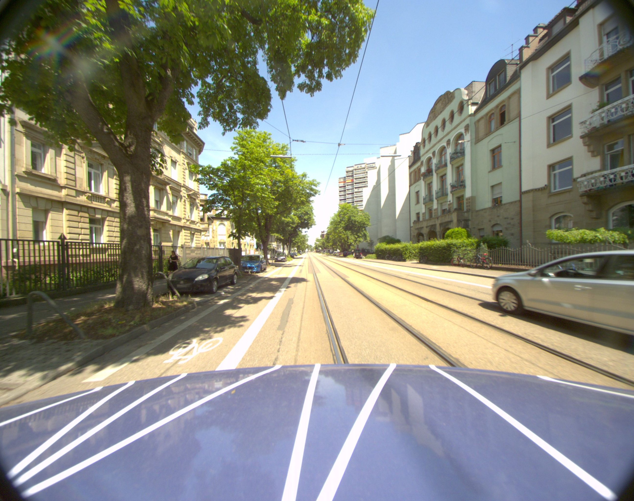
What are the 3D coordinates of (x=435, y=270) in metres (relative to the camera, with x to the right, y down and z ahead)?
(8.56, 1.26, 16.26)

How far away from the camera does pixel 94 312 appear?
18.5 ft

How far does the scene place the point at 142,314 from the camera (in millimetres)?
5517

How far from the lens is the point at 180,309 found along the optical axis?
646 cm

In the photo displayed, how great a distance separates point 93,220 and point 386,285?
1993cm

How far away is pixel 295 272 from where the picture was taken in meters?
17.2

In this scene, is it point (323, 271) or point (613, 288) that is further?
point (323, 271)

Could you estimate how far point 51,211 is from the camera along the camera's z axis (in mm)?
12602

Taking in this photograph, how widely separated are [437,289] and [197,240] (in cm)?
2853

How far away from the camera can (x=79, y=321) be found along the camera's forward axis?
200 inches

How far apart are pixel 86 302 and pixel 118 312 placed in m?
3.79

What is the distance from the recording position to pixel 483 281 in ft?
35.5

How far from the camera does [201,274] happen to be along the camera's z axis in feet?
30.2

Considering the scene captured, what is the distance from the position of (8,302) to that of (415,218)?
3944 centimetres

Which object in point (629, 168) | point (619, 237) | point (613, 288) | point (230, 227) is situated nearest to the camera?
point (613, 288)

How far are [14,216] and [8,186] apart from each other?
1457mm

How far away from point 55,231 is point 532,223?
31900mm

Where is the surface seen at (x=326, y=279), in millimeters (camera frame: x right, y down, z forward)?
(439, 1514, 12487)

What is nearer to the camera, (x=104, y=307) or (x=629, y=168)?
(x=104, y=307)

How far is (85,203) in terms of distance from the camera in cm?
1432

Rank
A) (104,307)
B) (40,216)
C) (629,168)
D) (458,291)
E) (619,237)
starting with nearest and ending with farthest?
(104,307), (458,291), (619,237), (629,168), (40,216)

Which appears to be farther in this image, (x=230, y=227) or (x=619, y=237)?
(x=230, y=227)

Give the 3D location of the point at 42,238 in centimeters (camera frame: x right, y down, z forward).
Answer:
(-1556, -79, 1256)
